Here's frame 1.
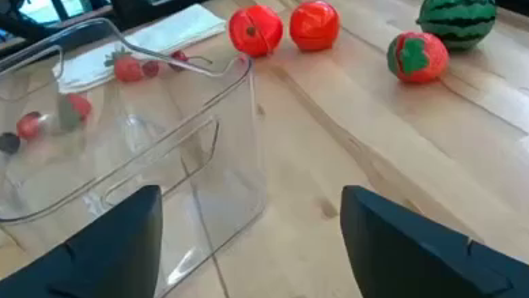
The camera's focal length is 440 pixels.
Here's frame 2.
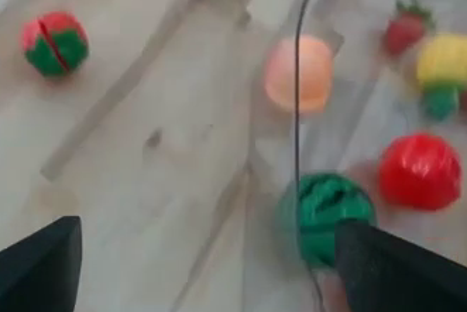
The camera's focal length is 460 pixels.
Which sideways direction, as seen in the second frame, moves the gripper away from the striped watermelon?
right
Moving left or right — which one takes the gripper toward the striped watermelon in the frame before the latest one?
right
